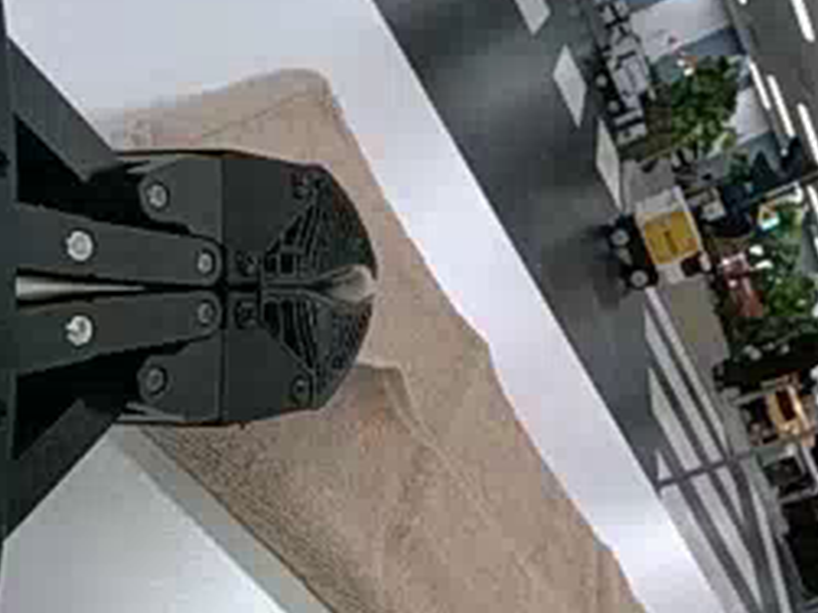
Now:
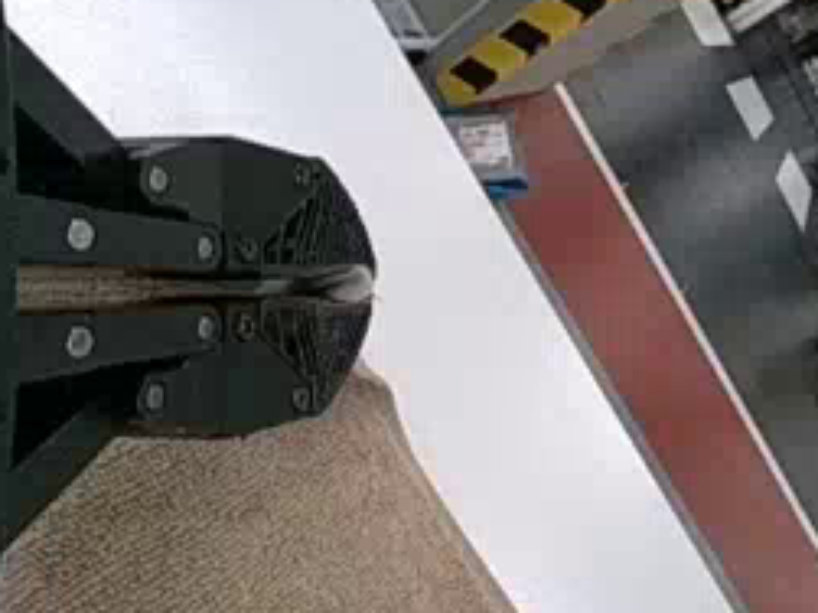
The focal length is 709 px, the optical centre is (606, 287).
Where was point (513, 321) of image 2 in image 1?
[446, 169]
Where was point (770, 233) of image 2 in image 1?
[549, 127]
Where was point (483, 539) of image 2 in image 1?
[457, 289]
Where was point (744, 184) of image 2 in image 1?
[523, 78]
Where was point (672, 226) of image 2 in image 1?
[460, 117]
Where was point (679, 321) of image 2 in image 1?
hidden
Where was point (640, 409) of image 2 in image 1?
hidden
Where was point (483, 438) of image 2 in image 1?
[446, 236]
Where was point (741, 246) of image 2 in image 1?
[523, 139]
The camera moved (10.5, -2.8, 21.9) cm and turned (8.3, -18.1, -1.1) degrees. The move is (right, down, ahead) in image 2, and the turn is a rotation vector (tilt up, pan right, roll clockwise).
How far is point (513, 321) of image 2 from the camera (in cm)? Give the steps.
Same point in image 1: (446, 169)
Lens distortion: small
Corrected for the turn = (446, 169) rotated by (-8.3, 18.1, 1.1) degrees = (675, 274)
Shift in x = 675 − 513 = 162 px
Pixels from centre = 675 − 606 = 69 px
Depth = (focal length × move right − pixels from centre × move ahead) ÷ shift = (709 × 10.5 − 69 × 21.9) ÷ 162 = (7444.5 − 1511.1) ÷ 162 = 5933.4 ÷ 162 = 36.6 cm
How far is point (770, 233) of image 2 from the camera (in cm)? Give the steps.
Same point in image 1: (549, 127)
Lens distortion: small
Corrected for the turn = (549, 127) rotated by (-8.3, 18.1, 1.1) degrees = (778, 231)
Shift in x = 778 − 770 = 8 px, too small to triangulate
Estimated depth ≈ 529.2 cm
